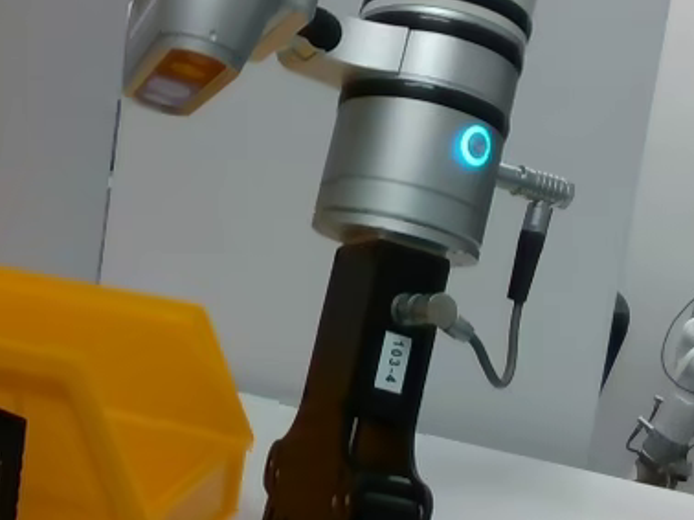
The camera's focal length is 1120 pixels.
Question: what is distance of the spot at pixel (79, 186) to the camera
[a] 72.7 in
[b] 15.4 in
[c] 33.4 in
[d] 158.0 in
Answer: [c] 33.4 in

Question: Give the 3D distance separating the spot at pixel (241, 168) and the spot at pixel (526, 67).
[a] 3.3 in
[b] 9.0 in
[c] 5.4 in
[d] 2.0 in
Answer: [b] 9.0 in

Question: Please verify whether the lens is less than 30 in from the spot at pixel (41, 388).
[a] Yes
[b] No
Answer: [a] Yes

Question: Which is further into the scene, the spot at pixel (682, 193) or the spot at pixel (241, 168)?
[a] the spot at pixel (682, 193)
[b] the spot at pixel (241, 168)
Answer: [a] the spot at pixel (682, 193)

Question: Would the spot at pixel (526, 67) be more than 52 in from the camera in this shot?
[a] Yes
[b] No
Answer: [b] No

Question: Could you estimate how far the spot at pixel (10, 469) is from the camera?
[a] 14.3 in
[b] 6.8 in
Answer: [a] 14.3 in

